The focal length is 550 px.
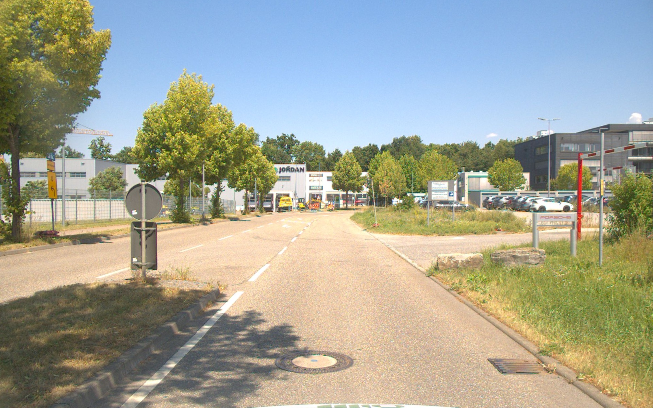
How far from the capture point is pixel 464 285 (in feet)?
31.9

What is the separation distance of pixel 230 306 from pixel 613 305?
17.2 feet

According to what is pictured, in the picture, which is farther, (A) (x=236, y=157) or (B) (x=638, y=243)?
(A) (x=236, y=157)

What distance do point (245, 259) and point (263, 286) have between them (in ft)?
17.2

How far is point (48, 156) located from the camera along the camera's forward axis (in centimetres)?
1829

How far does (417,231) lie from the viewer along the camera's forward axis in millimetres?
27747

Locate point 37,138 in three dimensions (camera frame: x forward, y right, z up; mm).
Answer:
(16739, -8985, 1808)

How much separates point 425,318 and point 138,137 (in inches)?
1171

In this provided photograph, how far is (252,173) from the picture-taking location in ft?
195

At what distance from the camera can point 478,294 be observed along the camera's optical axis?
891 cm

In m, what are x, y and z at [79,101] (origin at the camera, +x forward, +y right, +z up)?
(17.39, -8.00, 2.98)

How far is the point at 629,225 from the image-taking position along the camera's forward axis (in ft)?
50.0

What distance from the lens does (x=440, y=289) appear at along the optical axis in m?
10.2

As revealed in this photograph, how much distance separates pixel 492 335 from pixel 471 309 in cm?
171

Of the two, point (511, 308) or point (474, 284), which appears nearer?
point (511, 308)

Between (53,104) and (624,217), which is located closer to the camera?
(624,217)

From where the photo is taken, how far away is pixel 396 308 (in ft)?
26.8

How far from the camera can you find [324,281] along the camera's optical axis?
10.8m

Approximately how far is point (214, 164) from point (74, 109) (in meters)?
25.6

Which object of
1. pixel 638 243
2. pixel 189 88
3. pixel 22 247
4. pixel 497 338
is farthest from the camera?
pixel 189 88

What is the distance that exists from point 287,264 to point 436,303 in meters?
5.95

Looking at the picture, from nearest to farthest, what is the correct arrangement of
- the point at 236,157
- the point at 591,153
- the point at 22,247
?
the point at 22,247 → the point at 591,153 → the point at 236,157

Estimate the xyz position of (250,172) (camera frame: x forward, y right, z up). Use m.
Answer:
(59.86, -8.92, 2.94)
